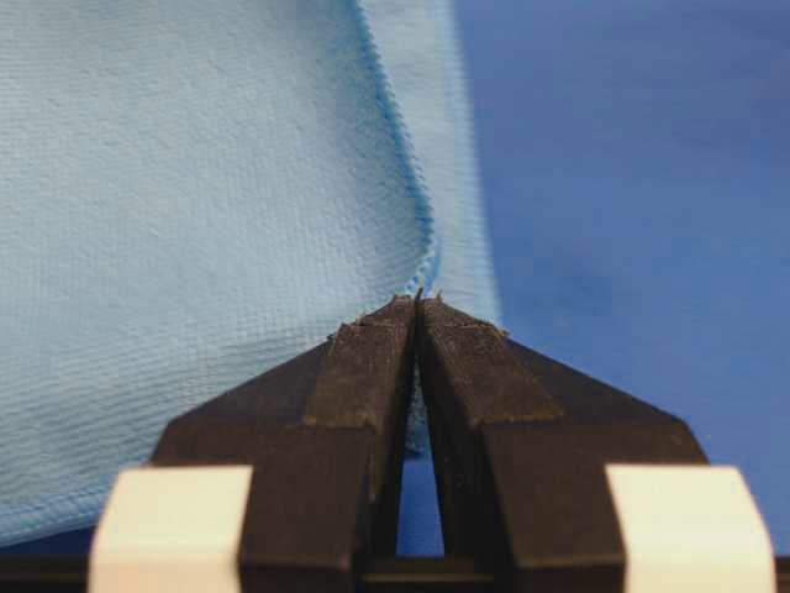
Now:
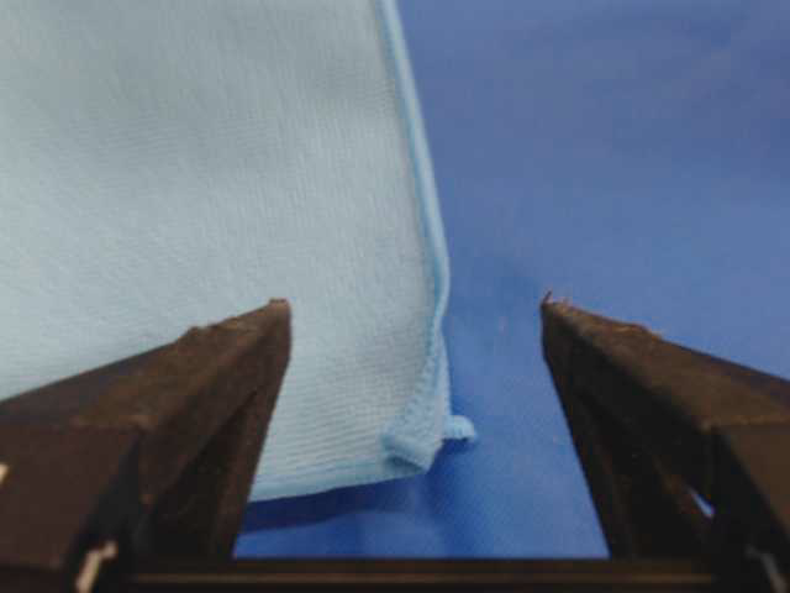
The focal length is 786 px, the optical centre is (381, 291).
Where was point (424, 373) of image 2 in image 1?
hidden
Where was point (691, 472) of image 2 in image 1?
on the gripper
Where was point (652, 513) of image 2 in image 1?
on the gripper
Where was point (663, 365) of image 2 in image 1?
on the gripper
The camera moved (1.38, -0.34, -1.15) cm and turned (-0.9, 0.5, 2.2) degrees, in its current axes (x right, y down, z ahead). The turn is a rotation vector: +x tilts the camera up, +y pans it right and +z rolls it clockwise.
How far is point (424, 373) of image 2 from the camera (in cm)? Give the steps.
In image 1: hidden, so can't triangulate
Depth ≈ 20.5 cm
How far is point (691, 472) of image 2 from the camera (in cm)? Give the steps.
In image 1: it moves with the camera, so can't triangulate
Depth ≈ 9.2 cm
